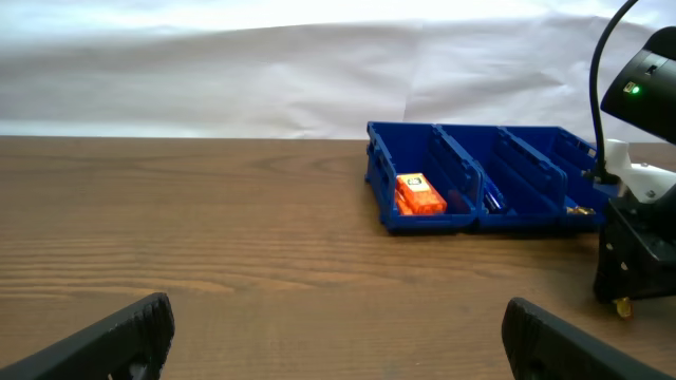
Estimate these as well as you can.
What about the orange box @ (424, 200), within 40 centimetres of the jaw tips? (yes/no)
Yes

